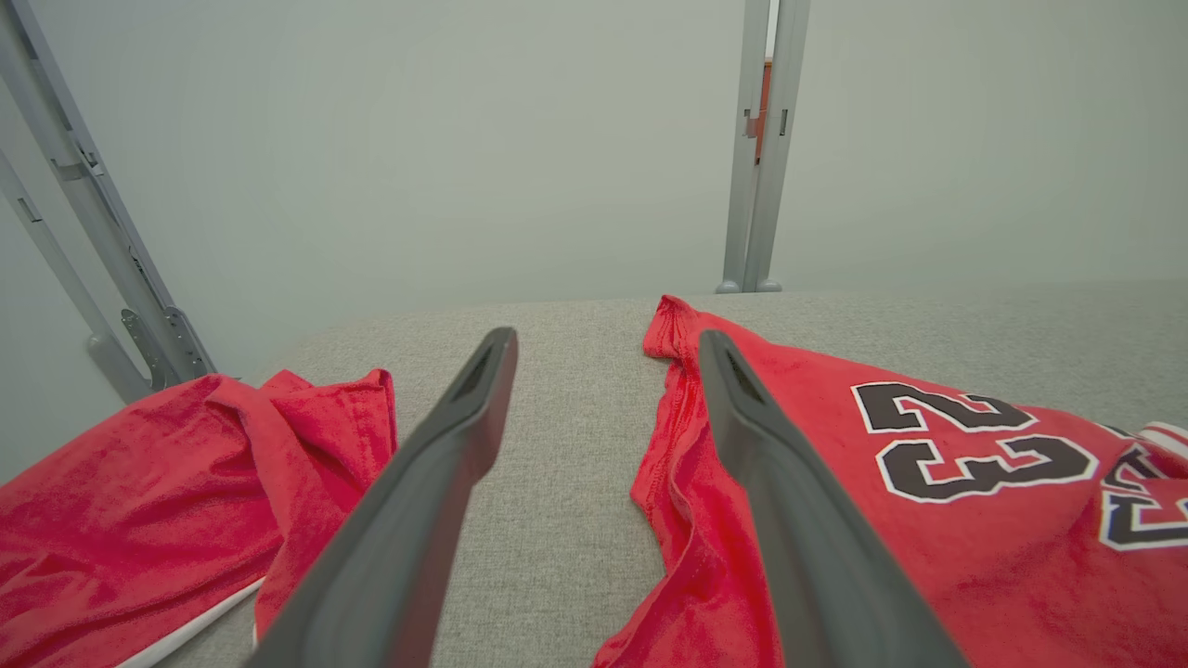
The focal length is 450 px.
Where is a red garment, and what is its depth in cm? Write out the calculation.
Position in the image: (191, 502)
Edge pixels: (188, 382), (201, 614)
Span in the image = sqrt((201 - 188)^2 + (614 - 382)^2) = 232 px
Physical span ≈ 11.0 cm
Distance = focal length * physical span / span in the image = 450 * 11.0 / 232 = 21.3 cm
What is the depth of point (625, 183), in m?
0.666
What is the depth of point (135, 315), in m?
0.773
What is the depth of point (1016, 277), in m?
0.725
